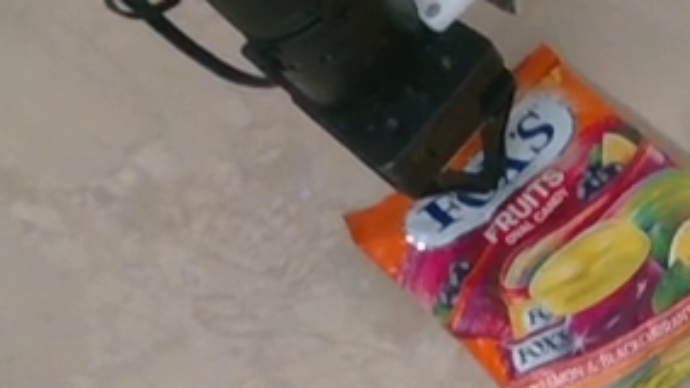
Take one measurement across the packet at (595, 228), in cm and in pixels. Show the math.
Actual size ≈ 12.1 cm
Edge pixels: (466, 345), (672, 160)
Size in the image = √((672 - 466)² + (345 - 160)²) = 277 px
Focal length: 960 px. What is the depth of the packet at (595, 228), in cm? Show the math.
Distance from the camera = focal length × actual size / size in the image = 960 × 12.1 / 277 = 41.9 cm
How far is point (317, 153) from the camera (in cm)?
51.5
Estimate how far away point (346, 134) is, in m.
0.381
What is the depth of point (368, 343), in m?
0.463
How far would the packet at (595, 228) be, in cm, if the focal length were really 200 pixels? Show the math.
Distance from the camera = focal length × actual size / size in the image = 200 × 12.1 / 277 = 8.7 cm
